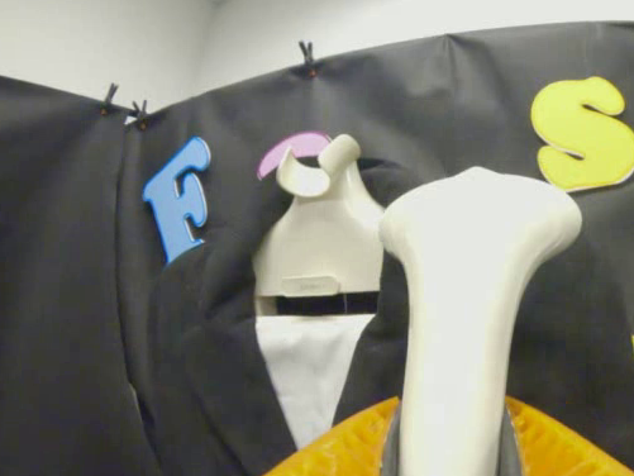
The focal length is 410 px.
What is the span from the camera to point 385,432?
10.9cm

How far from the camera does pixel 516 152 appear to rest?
0.642m

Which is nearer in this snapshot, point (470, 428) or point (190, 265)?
point (470, 428)

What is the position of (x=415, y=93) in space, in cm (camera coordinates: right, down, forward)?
(18.0, -33.3, 75.2)

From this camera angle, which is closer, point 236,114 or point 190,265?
point 190,265

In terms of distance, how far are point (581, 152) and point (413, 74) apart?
1.277 feet

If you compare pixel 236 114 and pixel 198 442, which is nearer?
pixel 198 442

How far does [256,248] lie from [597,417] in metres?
0.272

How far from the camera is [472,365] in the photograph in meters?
0.107

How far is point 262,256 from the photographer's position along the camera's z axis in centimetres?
31.5

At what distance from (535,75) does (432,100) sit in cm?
21.3

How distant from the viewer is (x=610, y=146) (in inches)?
21.92

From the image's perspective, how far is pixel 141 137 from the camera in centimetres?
110.1

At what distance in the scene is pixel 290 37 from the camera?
1.274m

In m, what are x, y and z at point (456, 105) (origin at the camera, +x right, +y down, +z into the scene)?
(0.249, -0.291, 0.705)

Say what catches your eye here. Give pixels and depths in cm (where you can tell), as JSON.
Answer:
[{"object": "garment steamer", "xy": [463, 371], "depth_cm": 10.6}, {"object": "cream mannequin torso", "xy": [322, 244], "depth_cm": 29.4}, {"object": "black cloth wall", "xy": [1, 308]}, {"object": "dark jacket", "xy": [204, 371], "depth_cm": 29.0}, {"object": "white shirt", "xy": [311, 371], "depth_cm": 26.3}]

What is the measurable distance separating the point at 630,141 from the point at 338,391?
2.224 ft

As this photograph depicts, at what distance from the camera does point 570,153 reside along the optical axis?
59.3 cm
